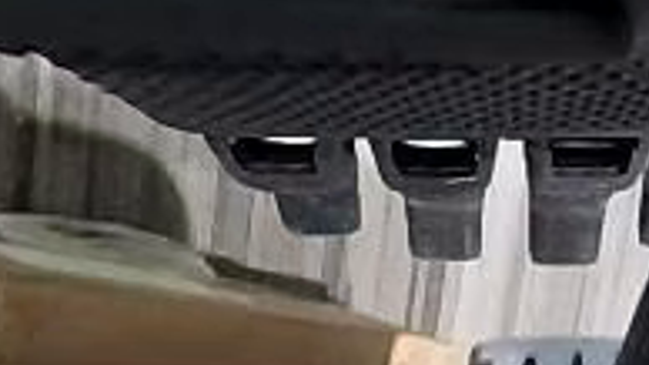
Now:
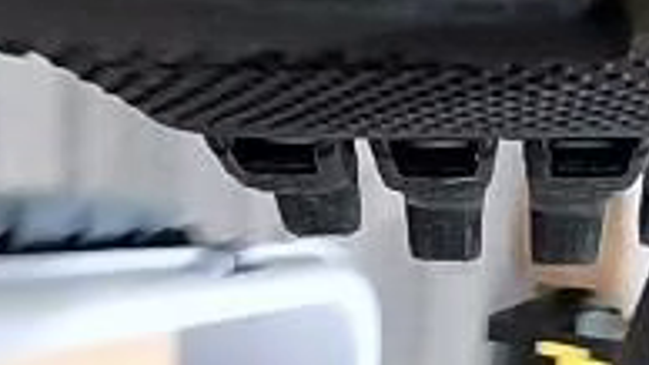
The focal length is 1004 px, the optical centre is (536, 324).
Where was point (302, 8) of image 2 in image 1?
on the gripper
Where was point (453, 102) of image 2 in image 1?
on the gripper
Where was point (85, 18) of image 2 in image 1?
on the gripper
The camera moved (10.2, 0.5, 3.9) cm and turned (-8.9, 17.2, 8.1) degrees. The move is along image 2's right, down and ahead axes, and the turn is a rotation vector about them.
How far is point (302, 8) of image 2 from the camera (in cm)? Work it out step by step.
Same point in image 1: it moves with the camera, so can't triangulate
Depth ≈ 5.8 cm
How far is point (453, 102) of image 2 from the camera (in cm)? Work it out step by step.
Same point in image 1: it moves with the camera, so can't triangulate
Depth ≈ 10.4 cm
